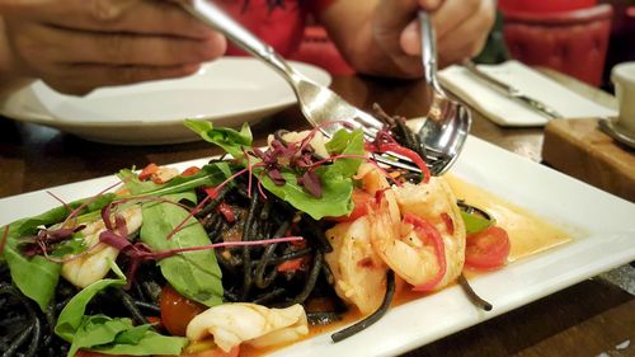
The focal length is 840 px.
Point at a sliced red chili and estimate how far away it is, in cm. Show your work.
Position in the image: (408, 155)
Edges: (381, 142), (429, 172)
Apparent size = √((429 − 381)² + (172 − 142)²) = 57 px
Real size ≈ 3.8 cm
Distance from the camera = focal length × real size ÷ apparent size = 840 × 3.8 ÷ 57 = 56.0 cm
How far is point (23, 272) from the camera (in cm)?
46.9
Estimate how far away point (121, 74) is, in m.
0.740
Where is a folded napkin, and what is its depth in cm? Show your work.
Position in the image: (526, 87)
Edges: (440, 79), (616, 113)
Apparent size = √((616 − 440)² + (113 − 79)²) = 179 px
Real size ≈ 18.1 cm
Distance from the camera = focal length × real size ÷ apparent size = 840 × 18.1 ÷ 179 = 84.9 cm
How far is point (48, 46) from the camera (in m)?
0.712
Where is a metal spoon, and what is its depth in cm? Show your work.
Position in the image: (441, 109)
Edges: (424, 12), (448, 168)
Apparent size = √((448 − 424)² + (168 − 12)²) = 158 px
Real size ≈ 12.5 cm
Distance from the camera = focal length × real size ÷ apparent size = 840 × 12.5 ÷ 158 = 66.5 cm
